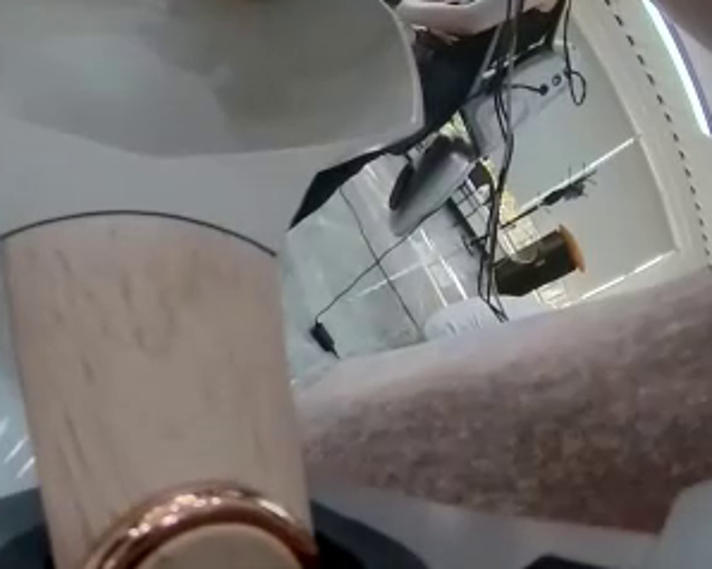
- sensor-to-spot at 209,41 distance: 21.1 cm
- which farther the spot at 225,87 vs the spot at 34,331: The spot at 225,87
- lens-to-spot at 314,249 distance: 184.2 cm
- the spot at 39,44 depth: 13.1 cm
